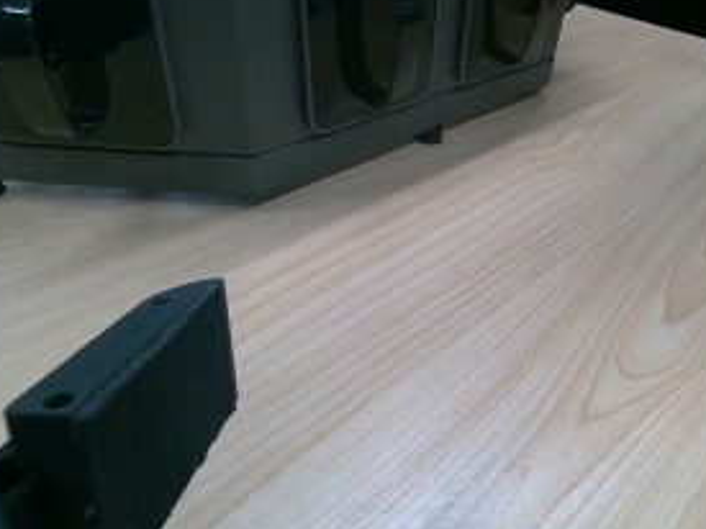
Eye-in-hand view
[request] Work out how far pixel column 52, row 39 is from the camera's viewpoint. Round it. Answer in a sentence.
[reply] In camera coordinates, pixel column 52, row 39 has a depth of 24cm.
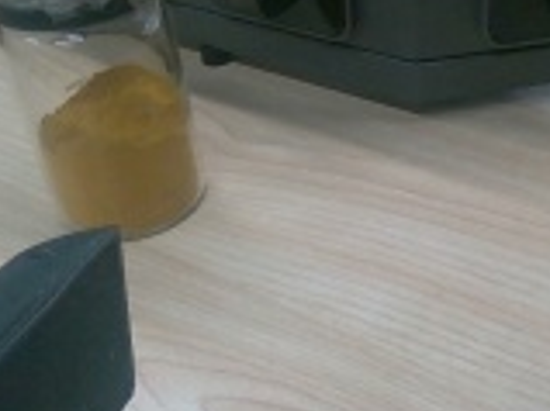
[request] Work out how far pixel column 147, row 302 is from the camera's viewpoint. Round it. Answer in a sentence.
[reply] In camera coordinates, pixel column 147, row 302 has a depth of 27cm.
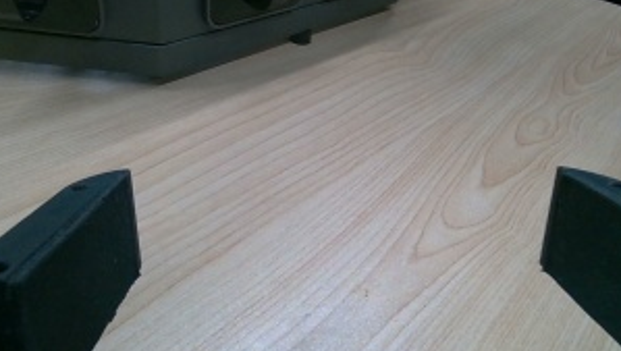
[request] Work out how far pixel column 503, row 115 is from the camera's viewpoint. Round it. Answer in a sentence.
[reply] In camera coordinates, pixel column 503, row 115 has a depth of 31cm.
